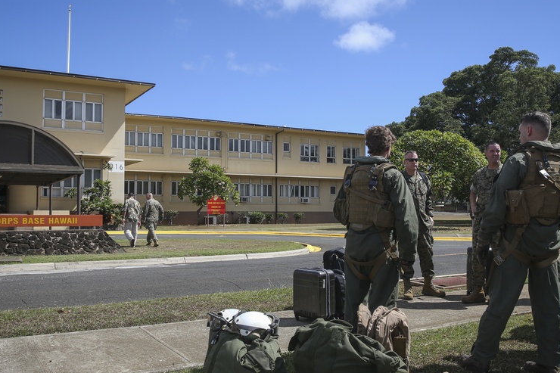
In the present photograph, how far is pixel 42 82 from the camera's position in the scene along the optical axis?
1132 inches

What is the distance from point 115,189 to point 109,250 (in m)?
14.5

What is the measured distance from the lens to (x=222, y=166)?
41523 millimetres

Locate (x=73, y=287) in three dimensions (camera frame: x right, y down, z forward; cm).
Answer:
(-353, 172, 940)

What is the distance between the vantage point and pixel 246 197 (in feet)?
140

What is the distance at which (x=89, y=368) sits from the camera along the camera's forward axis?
4.59m

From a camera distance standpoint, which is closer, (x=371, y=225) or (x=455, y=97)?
(x=371, y=225)

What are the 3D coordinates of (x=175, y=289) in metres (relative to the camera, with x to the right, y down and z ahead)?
(-1.74, 1.71, 9.09)

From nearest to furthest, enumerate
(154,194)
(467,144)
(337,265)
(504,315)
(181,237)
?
(504,315), (337,265), (181,237), (467,144), (154,194)

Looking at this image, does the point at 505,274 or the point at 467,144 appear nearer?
the point at 505,274

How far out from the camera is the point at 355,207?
461 centimetres

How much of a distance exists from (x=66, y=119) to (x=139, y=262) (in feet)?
60.1

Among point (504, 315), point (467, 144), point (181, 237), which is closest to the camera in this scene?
point (504, 315)

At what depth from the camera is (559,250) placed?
4.28m

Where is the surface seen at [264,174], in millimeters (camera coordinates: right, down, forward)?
(-1205, -937, 42643)

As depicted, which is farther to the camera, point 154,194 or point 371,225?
point 154,194

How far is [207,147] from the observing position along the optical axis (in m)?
41.5

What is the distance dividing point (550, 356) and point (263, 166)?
3924 centimetres

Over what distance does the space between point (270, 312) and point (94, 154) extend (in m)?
24.4

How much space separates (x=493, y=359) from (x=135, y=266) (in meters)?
10.1

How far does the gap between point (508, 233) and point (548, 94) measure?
51546mm

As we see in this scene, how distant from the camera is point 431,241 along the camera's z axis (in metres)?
7.96

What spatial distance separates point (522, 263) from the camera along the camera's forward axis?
13.9ft
